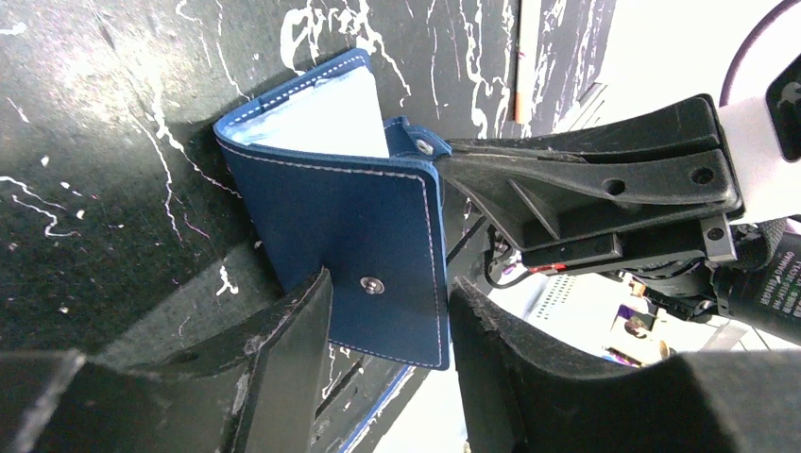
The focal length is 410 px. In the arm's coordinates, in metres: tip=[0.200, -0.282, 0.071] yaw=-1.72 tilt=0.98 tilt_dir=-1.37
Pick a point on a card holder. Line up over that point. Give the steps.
Card holder: pixel (334, 172)
Going straight down, the gripper lands at: (386, 278)
Offset right in the image ≈ -0.014 m
Offset up in the image ≈ 0.046 m
Image right, in the arm's axes = (cos(yaw), sin(yaw)) = (cos(-1.72), sin(-1.72)) = (-0.149, -0.989)
Image up, in the arm's axes = (-sin(yaw), cos(yaw)) = (0.989, -0.149)
Move = offset right * image right + offset up * image up = -0.014 * (-0.149, -0.989) + 0.046 * (0.989, -0.149) = (0.048, 0.007) m
Goal = tip + move = (0.200, -0.282) + (0.048, 0.007) = (0.248, -0.275) m
Distance to move = sqrt(0.048^2 + 0.007^2) = 0.049 m
Lined up before moving (within 0.02 m)? 0.049 >= 0.02, so no
